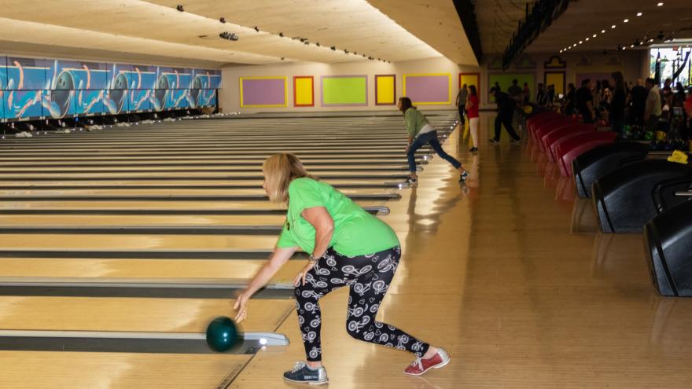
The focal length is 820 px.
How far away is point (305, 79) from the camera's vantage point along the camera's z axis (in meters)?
43.9

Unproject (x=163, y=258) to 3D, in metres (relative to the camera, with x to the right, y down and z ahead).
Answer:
(-1.48, 0.52, 6.66)

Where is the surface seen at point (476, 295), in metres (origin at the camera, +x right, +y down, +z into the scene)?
(0.84, 0.65, 5.30)

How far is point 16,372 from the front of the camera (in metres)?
4.07

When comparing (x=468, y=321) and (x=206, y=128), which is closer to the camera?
(x=468, y=321)

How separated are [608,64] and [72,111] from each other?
1071 inches

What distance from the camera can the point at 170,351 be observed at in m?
4.37

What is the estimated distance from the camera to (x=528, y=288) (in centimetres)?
543

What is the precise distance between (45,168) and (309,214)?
11.8 metres

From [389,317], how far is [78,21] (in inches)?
601

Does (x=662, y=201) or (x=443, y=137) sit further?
(x=443, y=137)

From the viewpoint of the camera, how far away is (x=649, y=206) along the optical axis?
704 cm

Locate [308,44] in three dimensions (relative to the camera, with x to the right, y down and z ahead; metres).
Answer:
(-1.35, -5.43, 29.80)

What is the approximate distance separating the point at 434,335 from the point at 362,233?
1.13 m

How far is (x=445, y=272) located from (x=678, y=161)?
6.27 feet

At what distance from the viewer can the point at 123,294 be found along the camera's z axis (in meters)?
5.58

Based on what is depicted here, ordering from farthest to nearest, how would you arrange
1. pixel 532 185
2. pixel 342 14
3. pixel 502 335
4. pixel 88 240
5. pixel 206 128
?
pixel 206 128
pixel 342 14
pixel 532 185
pixel 88 240
pixel 502 335

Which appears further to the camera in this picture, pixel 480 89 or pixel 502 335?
pixel 480 89

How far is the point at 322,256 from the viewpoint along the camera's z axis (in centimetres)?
361

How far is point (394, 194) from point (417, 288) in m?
4.64

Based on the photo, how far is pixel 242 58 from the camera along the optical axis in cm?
3659

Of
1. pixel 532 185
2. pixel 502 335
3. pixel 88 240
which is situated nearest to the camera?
pixel 502 335

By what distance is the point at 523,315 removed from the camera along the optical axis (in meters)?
4.82
